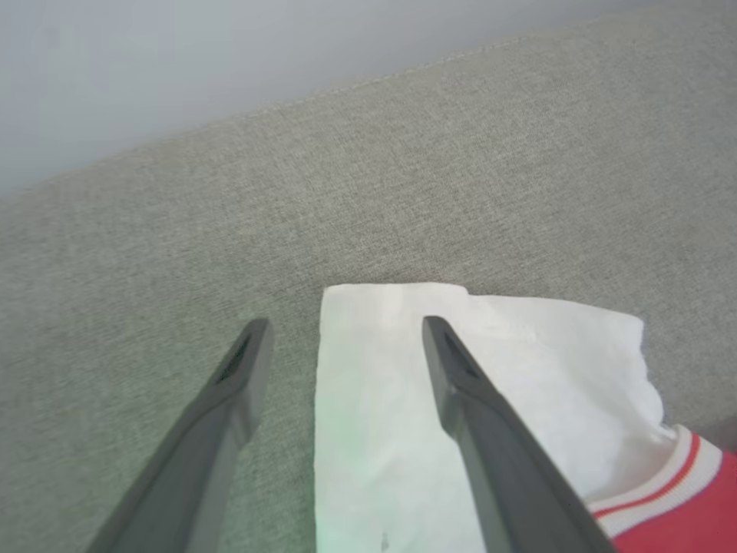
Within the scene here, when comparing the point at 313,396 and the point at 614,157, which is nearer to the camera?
the point at 313,396

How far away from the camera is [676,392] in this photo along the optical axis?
17.9 cm

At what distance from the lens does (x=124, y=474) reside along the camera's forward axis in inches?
5.75

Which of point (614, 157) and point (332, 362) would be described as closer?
point (332, 362)

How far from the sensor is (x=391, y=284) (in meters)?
0.177

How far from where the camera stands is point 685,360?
0.604 ft

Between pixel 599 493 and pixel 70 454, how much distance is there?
214 millimetres

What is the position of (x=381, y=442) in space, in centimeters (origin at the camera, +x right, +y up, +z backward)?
(0.5, -6.7, -15.4)

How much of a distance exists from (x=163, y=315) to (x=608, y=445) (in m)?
0.198

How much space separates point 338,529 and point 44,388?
13.4 centimetres

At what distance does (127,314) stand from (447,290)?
0.146 meters

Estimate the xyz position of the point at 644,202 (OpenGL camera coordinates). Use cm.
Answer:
(15.3, 4.1, -21.0)

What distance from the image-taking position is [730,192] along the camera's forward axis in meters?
0.221

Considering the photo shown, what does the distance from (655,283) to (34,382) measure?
11.56 inches

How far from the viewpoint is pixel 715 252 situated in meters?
0.205

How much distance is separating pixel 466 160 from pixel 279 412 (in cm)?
15.6

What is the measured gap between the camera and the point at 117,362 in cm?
15.6

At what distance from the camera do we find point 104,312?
0.162 metres

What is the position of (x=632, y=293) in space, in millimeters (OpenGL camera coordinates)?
(132, -9, -191)

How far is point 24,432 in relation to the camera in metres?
0.145

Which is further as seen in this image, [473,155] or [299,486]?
[473,155]
